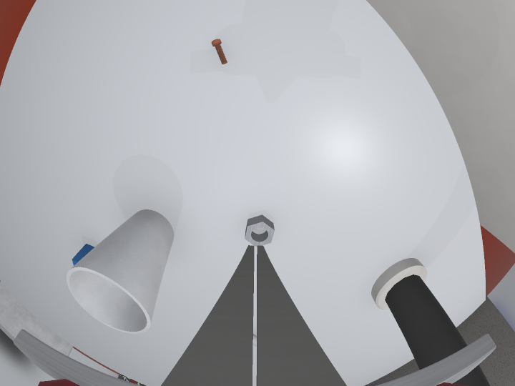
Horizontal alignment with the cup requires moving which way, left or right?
Left
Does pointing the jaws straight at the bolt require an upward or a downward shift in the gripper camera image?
Up
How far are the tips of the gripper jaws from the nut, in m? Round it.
0.13 metres
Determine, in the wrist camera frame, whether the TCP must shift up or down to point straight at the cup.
Down
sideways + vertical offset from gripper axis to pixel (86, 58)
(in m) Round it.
Left by 0.17 metres, up by 0.12 metres
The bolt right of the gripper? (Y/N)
N
